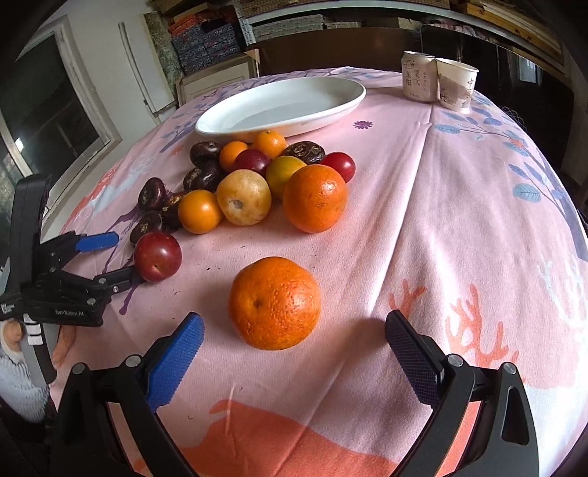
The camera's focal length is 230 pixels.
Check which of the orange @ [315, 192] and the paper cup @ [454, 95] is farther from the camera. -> paper cup
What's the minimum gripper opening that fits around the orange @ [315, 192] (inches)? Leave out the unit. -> 1.6
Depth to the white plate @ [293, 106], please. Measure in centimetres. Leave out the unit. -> 31.2
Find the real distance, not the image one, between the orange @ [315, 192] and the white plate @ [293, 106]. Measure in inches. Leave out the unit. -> 10.5
